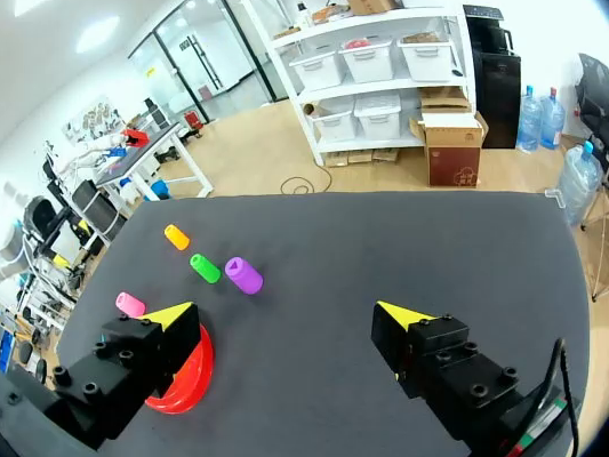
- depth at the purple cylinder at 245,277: 0.332 m
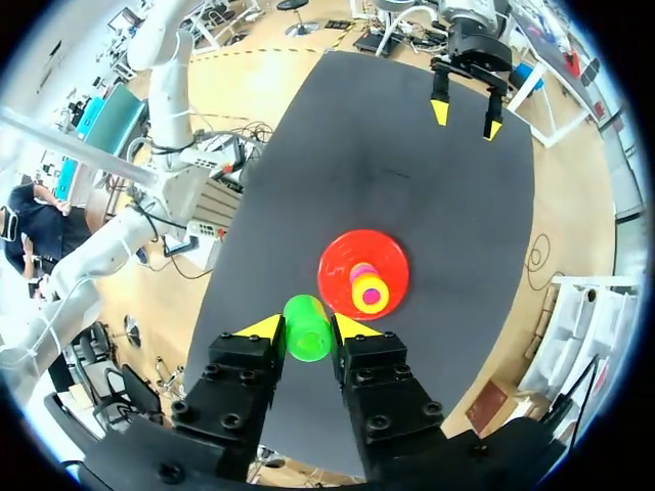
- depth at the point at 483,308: 0.333 m
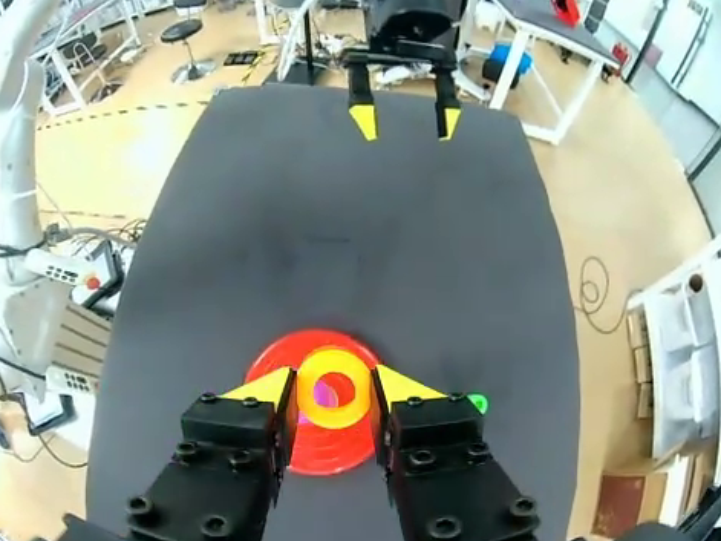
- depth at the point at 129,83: 1.884 m
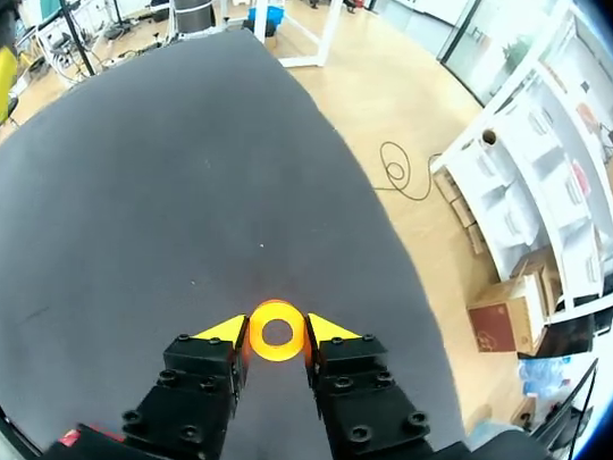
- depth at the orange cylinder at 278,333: 0.168 m
